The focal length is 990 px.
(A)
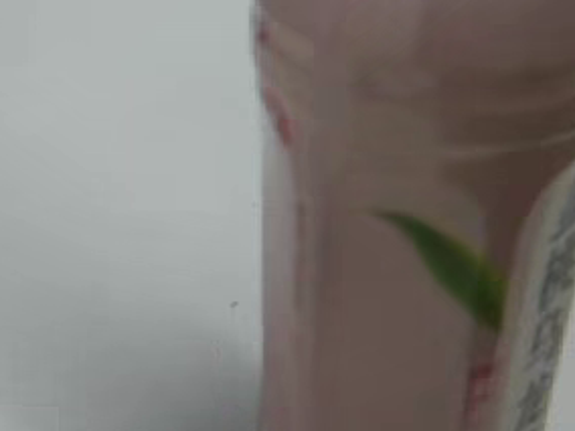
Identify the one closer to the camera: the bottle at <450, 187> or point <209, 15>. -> The bottle at <450, 187>
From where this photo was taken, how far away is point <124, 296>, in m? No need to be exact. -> About 0.30 metres
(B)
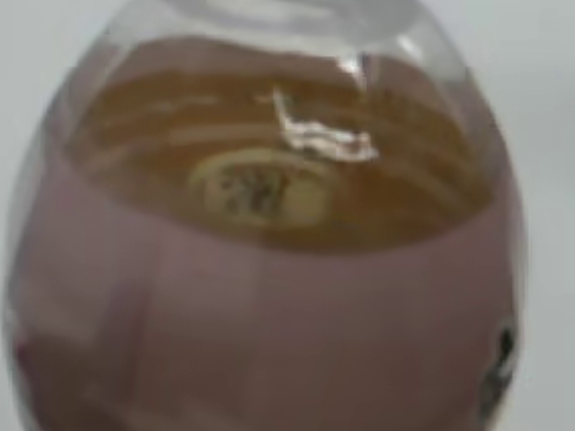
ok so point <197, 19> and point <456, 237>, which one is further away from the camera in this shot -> Point <197, 19>
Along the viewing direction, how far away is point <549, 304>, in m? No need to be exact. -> About 0.34 metres
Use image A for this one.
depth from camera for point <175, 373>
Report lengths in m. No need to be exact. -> About 0.28 metres
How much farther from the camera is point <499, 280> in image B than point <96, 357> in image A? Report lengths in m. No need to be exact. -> 0.07 metres
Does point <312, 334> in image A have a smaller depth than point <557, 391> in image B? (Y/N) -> Y
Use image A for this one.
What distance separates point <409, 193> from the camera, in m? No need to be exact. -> About 0.15 metres
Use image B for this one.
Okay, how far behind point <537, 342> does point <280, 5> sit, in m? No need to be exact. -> About 0.20 metres
